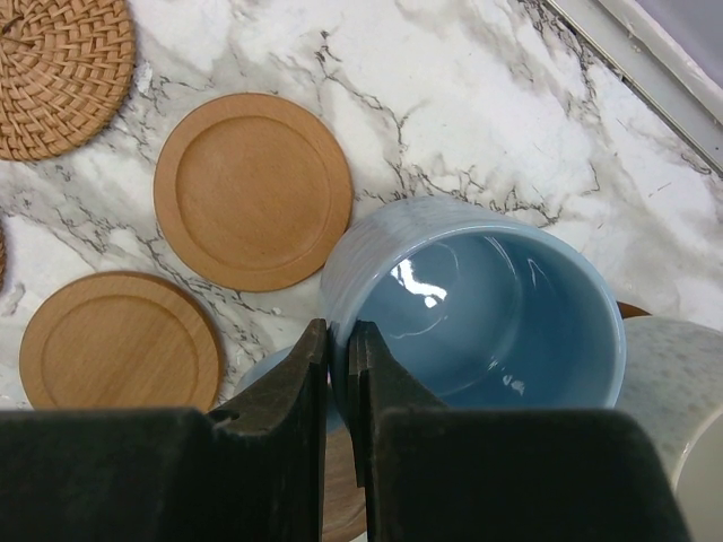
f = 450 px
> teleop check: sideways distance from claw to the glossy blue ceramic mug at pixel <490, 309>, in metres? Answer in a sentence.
The left/right gap between the gripper fingers and the glossy blue ceramic mug at pixel <490, 309> measures 0.064 metres right.
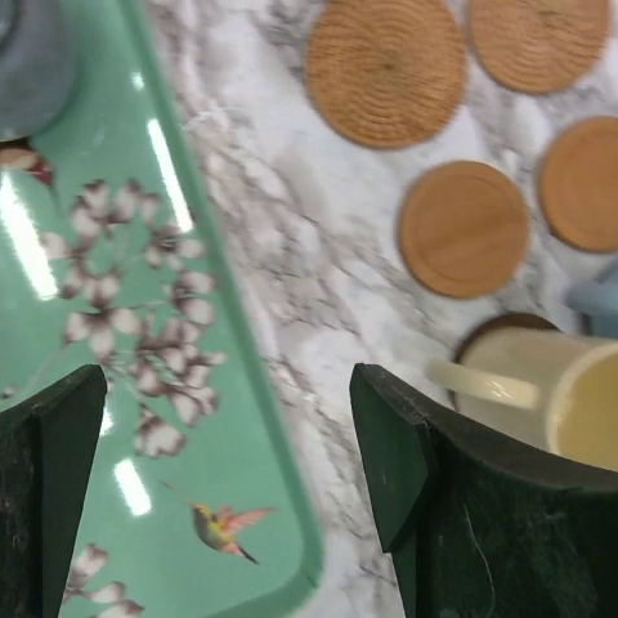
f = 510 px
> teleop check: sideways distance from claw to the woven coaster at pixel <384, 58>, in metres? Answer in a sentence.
The left/right gap between the gripper fingers and the woven coaster at pixel <384, 58> measures 0.096 metres right.
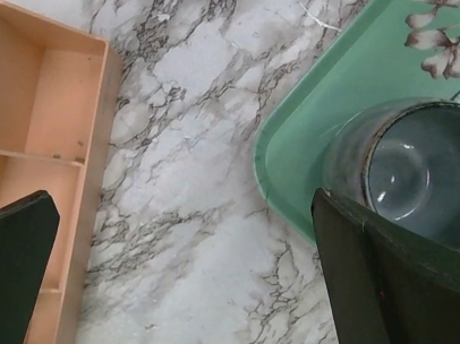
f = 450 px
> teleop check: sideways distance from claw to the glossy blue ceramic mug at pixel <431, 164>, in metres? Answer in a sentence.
The left/right gap between the gripper fingers and the glossy blue ceramic mug at pixel <431, 164> measures 0.157 metres right.
